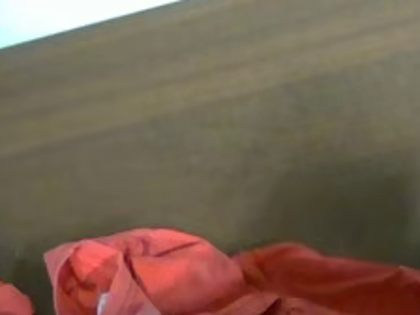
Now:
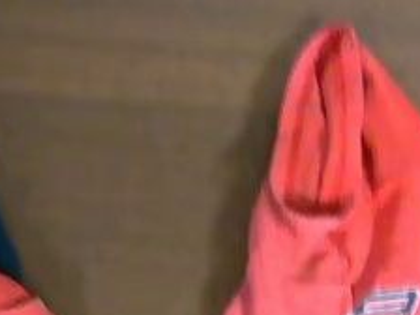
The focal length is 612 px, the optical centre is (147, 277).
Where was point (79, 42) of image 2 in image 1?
[7, 117]
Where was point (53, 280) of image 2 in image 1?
[24, 278]
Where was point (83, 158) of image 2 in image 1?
[27, 189]
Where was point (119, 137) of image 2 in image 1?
[49, 168]
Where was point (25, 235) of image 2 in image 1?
out of view
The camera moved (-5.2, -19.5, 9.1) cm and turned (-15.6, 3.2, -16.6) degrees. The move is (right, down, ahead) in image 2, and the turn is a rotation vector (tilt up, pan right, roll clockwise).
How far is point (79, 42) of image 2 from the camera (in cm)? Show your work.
Match in image 1: (7, 117)
Lens distortion: small
Without the rotation = (7, 117) rotated by (15.6, -3.2, 16.6) degrees = (36, -127)
Shift in y = -127 - 42 = -169 px
Pixels from centre = -127 - 277 = -404 px
Depth = (focal length × move down - pixels from centre × move ahead) / shift = (612 × (-19.5) - (-404) × 9.1) / (-169) = (-11934 - (-3676.4)) / (-169) = -8257.6 / (-169) = 48.9 cm
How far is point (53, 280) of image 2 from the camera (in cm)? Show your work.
Match in image 1: (24, 278)
Lens distortion: small
Without the rotation = (24, 278) rotated by (15.6, -3.2, 16.6) degrees = (12, 65)
Shift in y = 65 - 280 = -215 px
Pixels from centre = 65 - 277 = -212 px
Depth = (focal length × move down - pixels from centre × move ahead) / shift = (612 × (-19.5) - (-212) × 9.1) / (-215) = (-11934 - (-1929.2)) / (-215) = -10004.8 / (-215) = 46.5 cm
